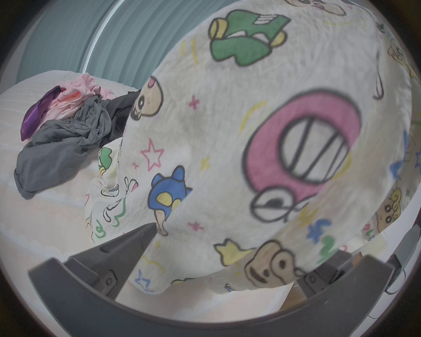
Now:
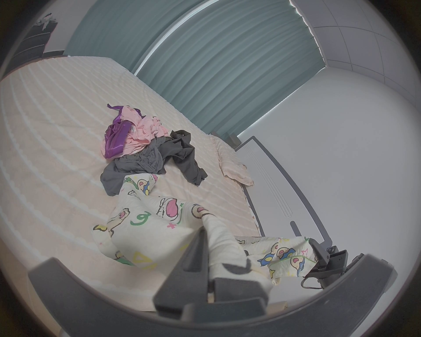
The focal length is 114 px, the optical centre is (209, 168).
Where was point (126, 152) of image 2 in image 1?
[47, 119]
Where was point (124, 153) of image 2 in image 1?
[44, 120]
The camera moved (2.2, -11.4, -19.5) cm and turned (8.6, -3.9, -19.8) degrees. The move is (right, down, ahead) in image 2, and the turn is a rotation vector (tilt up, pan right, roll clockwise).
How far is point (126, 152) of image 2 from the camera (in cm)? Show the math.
Same point in image 1: (47, 119)
Lens distortion: too large to triangulate
Estimated depth ~ 29.9 cm
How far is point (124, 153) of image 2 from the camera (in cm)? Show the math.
Same point in image 1: (44, 120)
Lens distortion: too large to triangulate
Estimated depth ~ 29.3 cm
